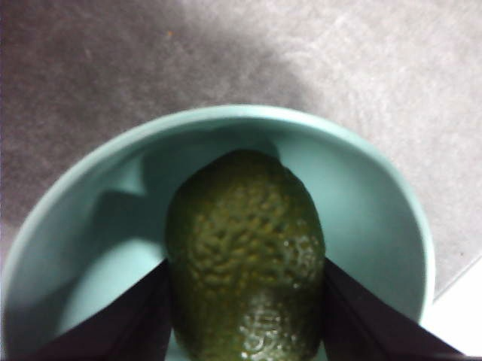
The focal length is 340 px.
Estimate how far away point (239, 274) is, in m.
0.08
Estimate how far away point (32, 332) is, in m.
0.09
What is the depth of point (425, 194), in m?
0.17
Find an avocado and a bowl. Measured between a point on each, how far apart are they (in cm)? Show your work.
Avocado: at (245, 244), depth ~ 8.4 cm
Bowl: at (89, 240), depth ~ 11.8 cm
Difference in the image plane ~ 5.4 cm
Depth difference = 11.8 - 8.4 = 3.4 cm
Straight-line distance = sqrt(difference in the image plane**2 + depth difference**2) = sqrt(5.4**2 + 3.4**2) = 6.4 cm
